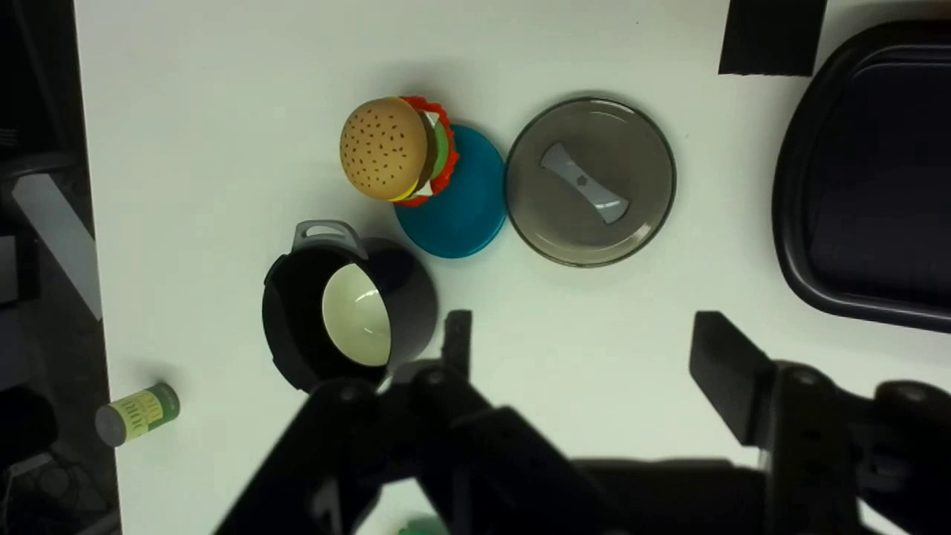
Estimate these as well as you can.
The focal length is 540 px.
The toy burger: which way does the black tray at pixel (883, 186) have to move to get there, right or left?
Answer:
Left.
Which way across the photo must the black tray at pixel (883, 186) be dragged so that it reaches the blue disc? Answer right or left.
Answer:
Left.
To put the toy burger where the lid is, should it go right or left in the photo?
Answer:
Right.
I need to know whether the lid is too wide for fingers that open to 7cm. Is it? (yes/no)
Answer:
Yes.
